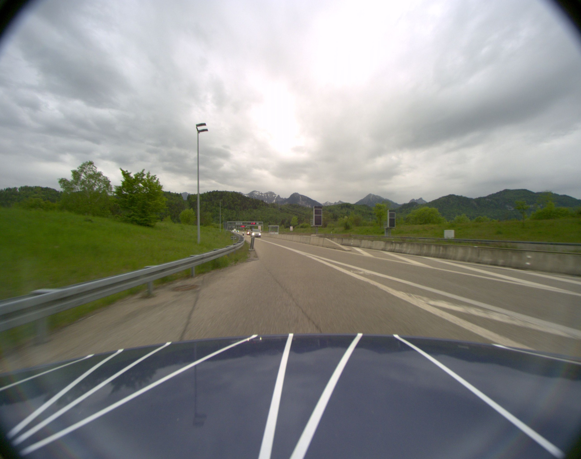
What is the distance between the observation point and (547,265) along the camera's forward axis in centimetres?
875

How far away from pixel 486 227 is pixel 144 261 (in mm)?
43830

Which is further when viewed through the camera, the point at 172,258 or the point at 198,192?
the point at 198,192

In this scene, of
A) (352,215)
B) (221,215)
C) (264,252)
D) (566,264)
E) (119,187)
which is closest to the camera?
(566,264)

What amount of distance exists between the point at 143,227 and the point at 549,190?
206 ft

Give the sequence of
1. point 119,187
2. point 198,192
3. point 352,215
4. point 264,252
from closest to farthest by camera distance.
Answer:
point 264,252, point 198,192, point 119,187, point 352,215

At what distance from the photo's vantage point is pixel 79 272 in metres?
6.12

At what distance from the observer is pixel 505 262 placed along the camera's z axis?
396 inches

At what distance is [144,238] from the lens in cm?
1541

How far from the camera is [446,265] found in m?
10.3

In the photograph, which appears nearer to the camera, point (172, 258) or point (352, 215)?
point (172, 258)

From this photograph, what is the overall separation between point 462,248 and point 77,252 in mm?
18482

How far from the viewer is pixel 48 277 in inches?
215

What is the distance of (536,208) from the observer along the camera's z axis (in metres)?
35.2

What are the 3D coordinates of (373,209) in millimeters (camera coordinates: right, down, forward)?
(21153, -5664, 52559)

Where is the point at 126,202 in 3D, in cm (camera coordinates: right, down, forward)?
(-1644, -288, 2029)

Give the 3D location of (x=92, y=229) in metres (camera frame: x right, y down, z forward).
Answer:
(-12.42, -0.16, 12.70)

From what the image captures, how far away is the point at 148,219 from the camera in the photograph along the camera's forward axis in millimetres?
21711

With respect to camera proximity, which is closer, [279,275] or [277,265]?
[279,275]

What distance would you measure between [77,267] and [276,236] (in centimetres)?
3600

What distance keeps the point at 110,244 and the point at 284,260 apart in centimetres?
860

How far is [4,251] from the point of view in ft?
17.9

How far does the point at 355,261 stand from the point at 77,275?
35.3ft
